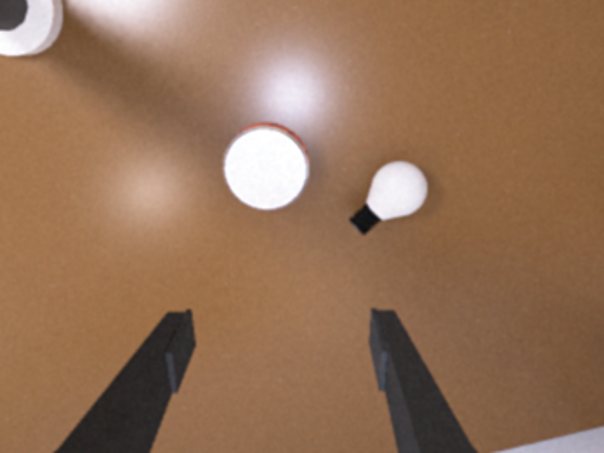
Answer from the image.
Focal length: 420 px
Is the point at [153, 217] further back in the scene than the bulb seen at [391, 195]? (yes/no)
Yes.
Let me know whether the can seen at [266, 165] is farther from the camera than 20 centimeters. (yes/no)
Yes.
